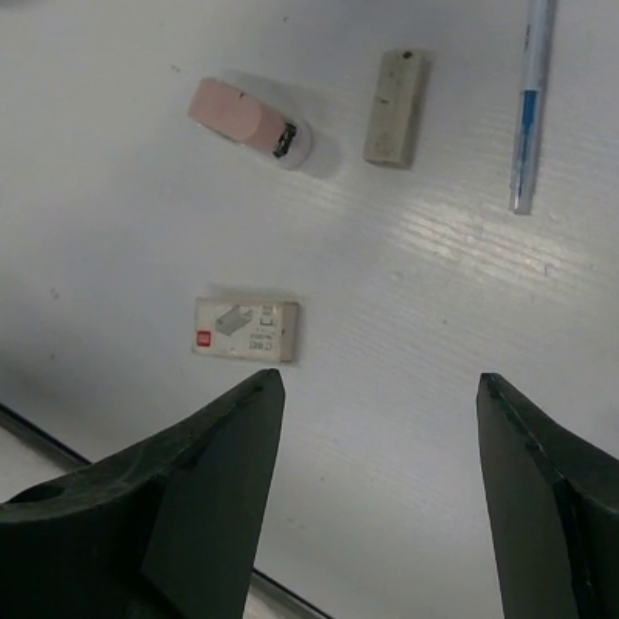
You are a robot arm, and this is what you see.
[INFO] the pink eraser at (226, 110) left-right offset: left: 80mm
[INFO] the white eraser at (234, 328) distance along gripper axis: 110mm
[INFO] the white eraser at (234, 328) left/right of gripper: left
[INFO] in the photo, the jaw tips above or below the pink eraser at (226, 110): below
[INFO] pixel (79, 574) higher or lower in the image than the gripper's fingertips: lower
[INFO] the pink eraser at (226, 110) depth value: 294mm
